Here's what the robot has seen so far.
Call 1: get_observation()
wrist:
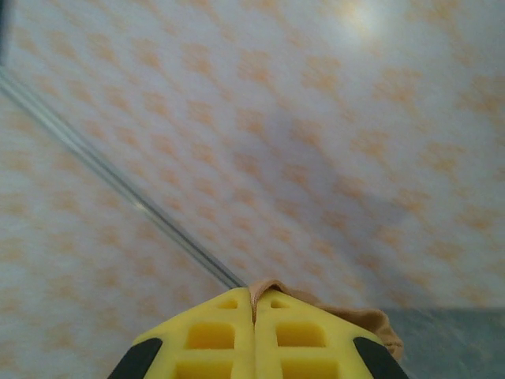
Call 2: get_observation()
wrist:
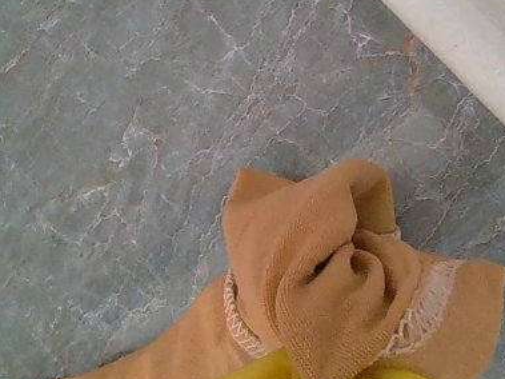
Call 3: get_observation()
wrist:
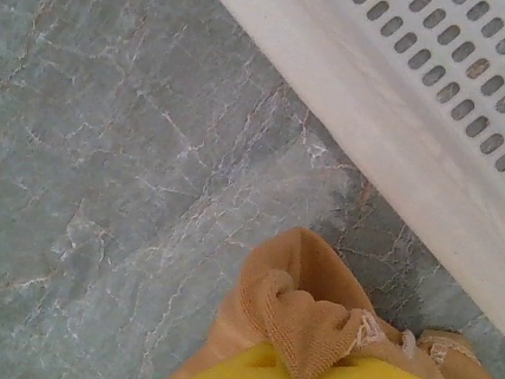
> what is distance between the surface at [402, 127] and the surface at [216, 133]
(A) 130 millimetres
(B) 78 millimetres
(A) 130 millimetres
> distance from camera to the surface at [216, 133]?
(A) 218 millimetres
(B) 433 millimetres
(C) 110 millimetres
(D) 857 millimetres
(A) 218 millimetres
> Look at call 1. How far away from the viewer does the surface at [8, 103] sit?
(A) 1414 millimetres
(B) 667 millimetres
(B) 667 millimetres
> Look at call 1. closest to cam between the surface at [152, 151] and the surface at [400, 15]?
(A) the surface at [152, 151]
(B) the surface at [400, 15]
(B) the surface at [400, 15]
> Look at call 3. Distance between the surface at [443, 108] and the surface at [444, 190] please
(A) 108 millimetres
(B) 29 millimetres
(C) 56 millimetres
(A) 108 millimetres
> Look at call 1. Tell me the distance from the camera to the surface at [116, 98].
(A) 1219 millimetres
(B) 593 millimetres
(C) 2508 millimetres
(B) 593 millimetres
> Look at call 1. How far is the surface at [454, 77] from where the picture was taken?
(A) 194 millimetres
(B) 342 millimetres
(B) 342 millimetres
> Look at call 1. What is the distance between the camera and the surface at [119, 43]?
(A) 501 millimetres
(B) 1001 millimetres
(A) 501 millimetres
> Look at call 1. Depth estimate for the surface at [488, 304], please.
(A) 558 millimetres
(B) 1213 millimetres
(A) 558 millimetres
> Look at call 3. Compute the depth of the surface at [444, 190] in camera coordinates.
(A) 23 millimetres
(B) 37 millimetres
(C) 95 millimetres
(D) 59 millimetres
(C) 95 millimetres
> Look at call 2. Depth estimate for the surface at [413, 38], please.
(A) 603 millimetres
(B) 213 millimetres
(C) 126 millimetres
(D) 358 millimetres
(B) 213 millimetres
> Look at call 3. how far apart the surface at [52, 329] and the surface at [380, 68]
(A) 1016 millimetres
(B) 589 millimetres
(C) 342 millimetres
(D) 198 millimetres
(D) 198 millimetres
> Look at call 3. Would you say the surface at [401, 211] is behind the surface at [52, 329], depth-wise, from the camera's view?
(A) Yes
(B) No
(B) No
